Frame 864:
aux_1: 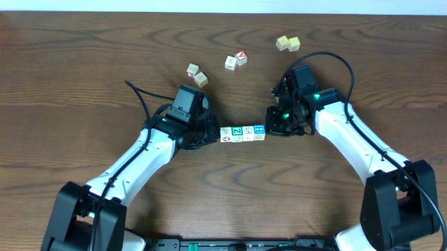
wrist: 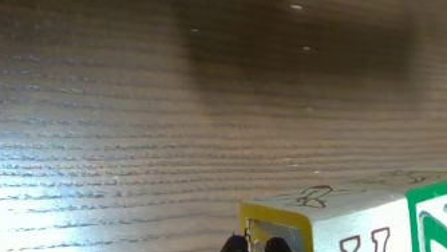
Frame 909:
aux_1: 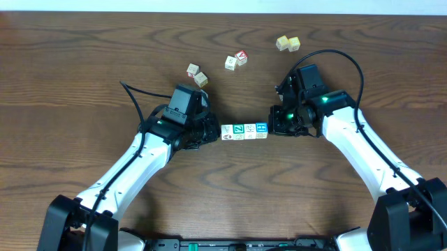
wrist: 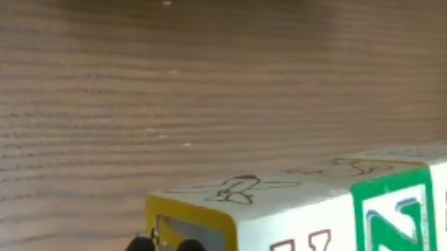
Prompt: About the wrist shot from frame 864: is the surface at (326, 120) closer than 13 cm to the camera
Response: no

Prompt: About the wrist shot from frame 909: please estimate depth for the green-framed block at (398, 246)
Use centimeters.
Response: 11.7 cm

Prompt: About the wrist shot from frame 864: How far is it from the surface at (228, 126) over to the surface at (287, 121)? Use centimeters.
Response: 2.8 cm

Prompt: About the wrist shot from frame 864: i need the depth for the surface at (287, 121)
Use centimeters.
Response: 18.5 cm

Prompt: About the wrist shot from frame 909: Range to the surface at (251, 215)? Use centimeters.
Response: 9.3 cm

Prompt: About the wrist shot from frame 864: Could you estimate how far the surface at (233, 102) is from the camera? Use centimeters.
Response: 17.0 cm

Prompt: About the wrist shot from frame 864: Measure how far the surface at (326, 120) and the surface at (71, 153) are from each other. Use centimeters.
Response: 10.8 cm

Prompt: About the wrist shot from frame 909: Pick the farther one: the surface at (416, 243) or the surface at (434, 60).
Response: the surface at (434, 60)

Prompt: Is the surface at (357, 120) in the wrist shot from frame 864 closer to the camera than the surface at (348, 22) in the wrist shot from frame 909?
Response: yes

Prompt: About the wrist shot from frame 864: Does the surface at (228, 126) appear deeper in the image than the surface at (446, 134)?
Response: no

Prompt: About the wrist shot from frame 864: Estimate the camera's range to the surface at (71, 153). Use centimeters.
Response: 14.8 cm

